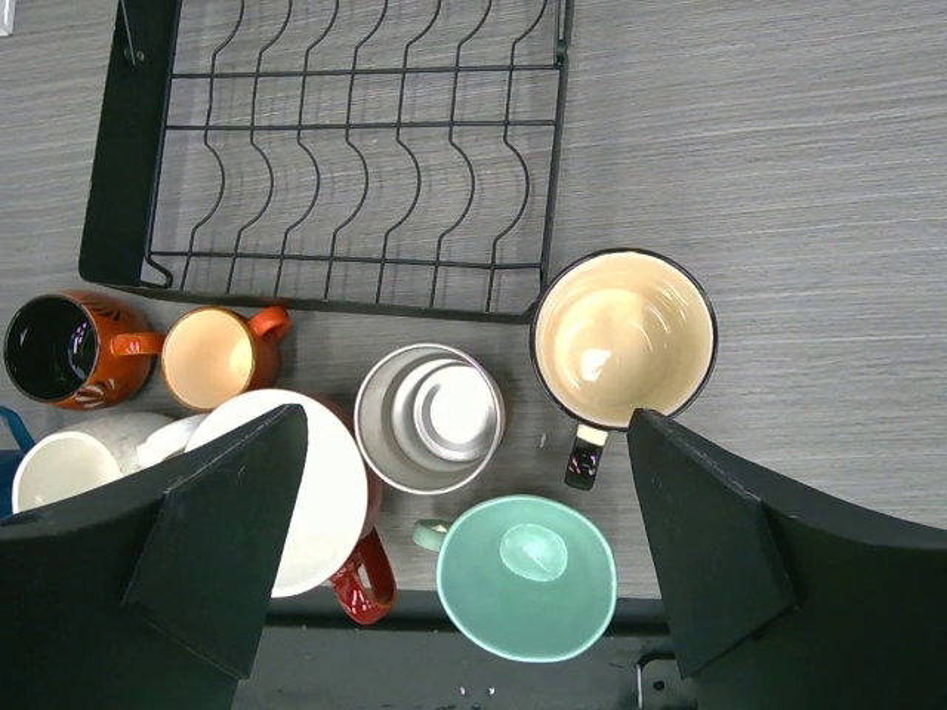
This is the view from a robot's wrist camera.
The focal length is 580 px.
A grasp on the teal mug at (x=527, y=580) requires a jaw opening of about 9.4 cm.
Between the cream mug at (x=623, y=332) and the teal mug at (x=527, y=580), the one lying at greater depth is the teal mug.
